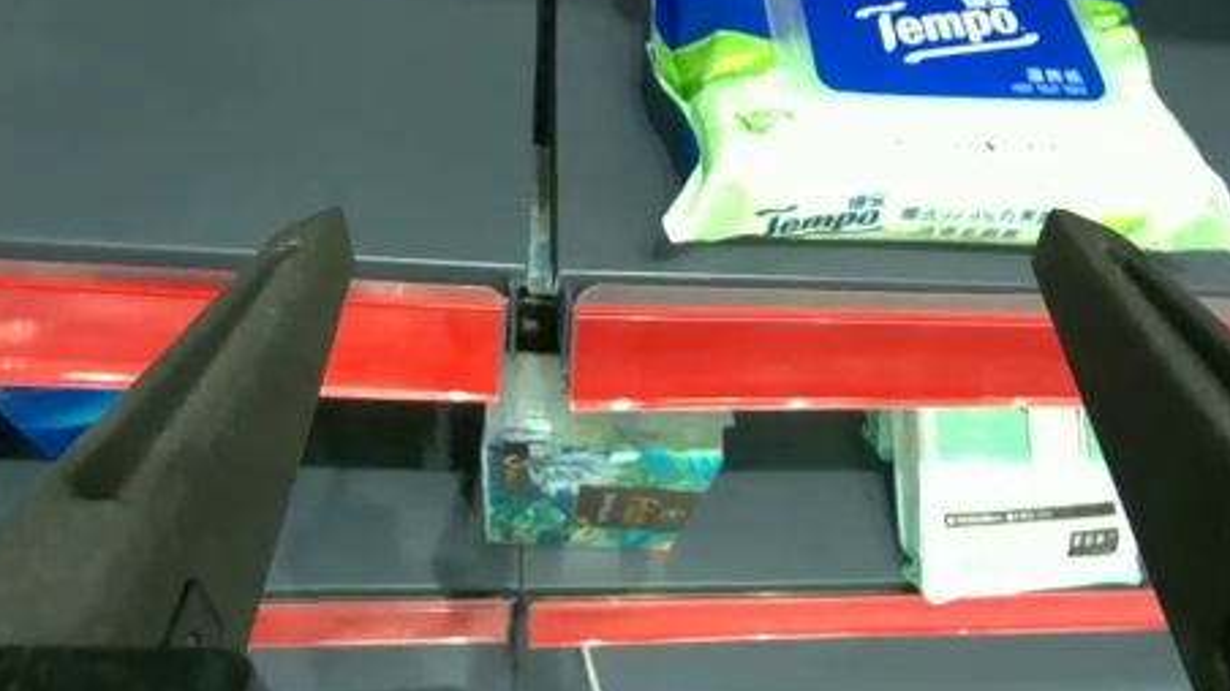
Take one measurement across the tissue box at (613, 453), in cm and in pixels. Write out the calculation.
Physical size ≈ 12.9 cm
Edge pixels: (486, 448), (722, 458)
Size in pixels = √((722 - 486)² + (458 - 448)²) = 236 px
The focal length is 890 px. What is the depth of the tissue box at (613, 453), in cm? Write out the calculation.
Depth = focal length · physical size / size in pixels = 890 · 12.9 / 236 = 48.6 cm
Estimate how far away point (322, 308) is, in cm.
11.0
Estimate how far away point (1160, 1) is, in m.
0.403
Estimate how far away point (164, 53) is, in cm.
31.2
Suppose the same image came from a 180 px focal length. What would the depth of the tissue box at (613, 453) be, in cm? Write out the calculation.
Depth = focal length · physical size / size in pixels = 180 · 12.9 / 236 = 9.8 cm
